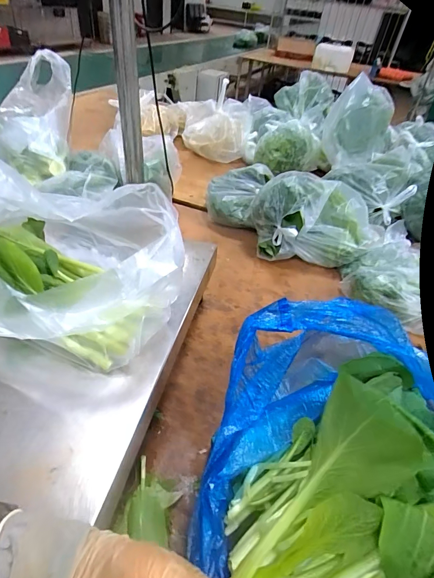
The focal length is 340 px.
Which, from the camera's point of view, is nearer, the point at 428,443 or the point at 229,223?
the point at 428,443

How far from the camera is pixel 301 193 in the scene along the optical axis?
0.798 metres

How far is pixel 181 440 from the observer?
529mm

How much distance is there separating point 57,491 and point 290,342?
296mm

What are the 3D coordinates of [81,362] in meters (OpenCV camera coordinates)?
(-0.177, 0.096, 0.448)

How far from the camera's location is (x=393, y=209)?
92.9 centimetres

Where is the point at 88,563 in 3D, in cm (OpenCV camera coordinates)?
(-8.9, 18.9, 23.6)

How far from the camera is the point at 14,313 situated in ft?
1.283

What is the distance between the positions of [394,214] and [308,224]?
0.307 metres

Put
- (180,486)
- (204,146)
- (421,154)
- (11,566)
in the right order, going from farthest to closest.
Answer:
(204,146)
(421,154)
(180,486)
(11,566)

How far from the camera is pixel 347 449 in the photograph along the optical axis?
202 mm

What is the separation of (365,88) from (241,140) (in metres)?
0.513

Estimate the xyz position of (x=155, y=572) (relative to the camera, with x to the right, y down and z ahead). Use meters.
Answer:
(-0.039, 0.178, 0.215)

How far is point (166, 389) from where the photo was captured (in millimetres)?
596

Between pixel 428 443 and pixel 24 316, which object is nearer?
pixel 428 443

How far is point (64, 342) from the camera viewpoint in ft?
1.444

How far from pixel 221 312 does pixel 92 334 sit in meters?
0.359

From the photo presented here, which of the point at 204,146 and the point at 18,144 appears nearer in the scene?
the point at 18,144

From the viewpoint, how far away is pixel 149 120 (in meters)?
1.554

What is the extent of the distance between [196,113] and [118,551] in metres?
1.744

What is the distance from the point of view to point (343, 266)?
2.842 feet

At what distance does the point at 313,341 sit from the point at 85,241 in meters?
0.432

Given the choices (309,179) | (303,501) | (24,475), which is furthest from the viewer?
(309,179)
